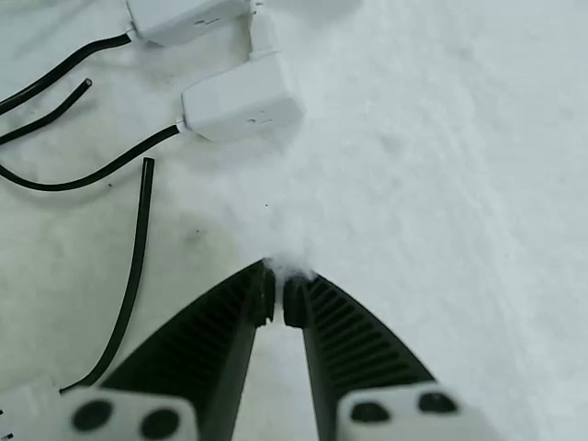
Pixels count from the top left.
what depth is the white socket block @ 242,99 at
6.8 inches
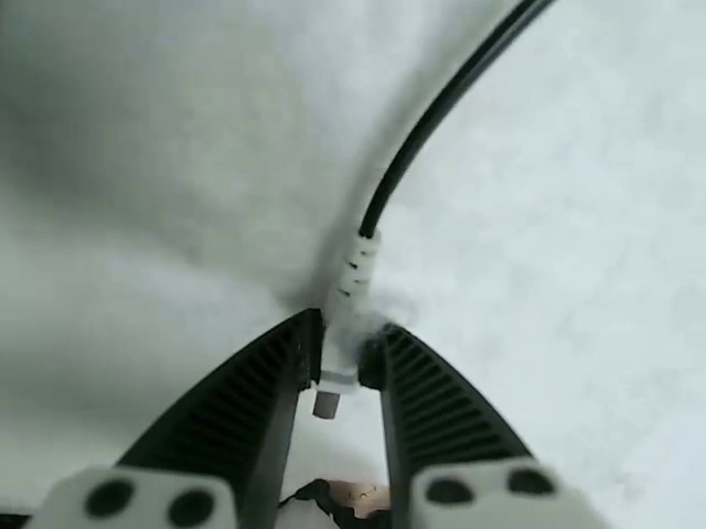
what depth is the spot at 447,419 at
3.7 inches
